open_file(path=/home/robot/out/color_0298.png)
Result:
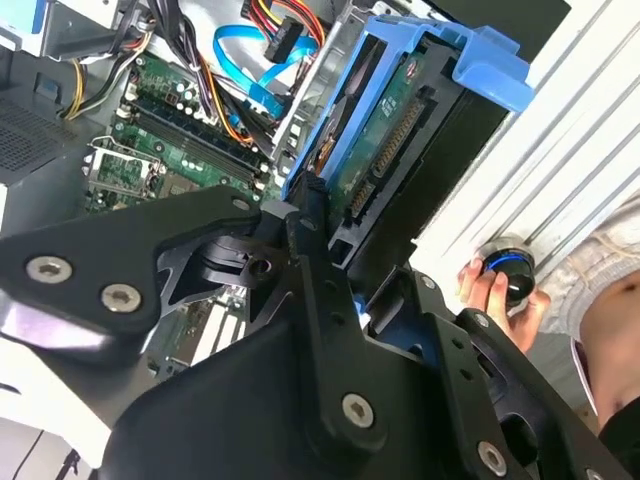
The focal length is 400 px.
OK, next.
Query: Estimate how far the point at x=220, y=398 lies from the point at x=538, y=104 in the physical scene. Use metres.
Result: 0.443
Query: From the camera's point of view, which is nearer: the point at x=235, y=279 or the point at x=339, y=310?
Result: point at x=339, y=310
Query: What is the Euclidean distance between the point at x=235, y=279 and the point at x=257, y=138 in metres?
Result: 0.253
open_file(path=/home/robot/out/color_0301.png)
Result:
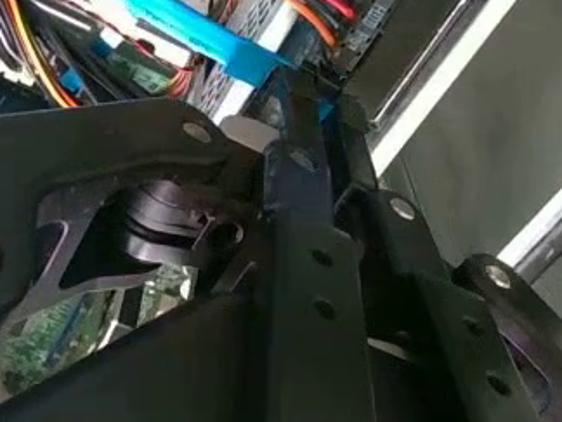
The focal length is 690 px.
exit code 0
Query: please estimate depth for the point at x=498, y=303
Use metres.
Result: 0.115
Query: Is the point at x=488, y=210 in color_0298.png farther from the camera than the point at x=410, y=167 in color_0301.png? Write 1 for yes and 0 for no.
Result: 1
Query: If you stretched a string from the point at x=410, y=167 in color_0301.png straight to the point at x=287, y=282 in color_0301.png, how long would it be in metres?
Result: 0.217
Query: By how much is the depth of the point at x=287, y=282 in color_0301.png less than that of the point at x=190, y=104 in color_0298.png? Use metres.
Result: 0.301
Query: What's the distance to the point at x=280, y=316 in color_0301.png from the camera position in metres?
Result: 0.078
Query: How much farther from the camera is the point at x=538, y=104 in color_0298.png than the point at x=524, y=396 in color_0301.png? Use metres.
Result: 0.311
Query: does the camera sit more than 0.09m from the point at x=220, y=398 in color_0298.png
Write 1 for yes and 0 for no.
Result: 0
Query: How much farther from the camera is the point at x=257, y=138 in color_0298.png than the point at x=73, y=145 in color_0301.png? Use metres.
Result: 0.249
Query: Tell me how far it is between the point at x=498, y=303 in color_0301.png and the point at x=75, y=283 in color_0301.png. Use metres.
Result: 0.067
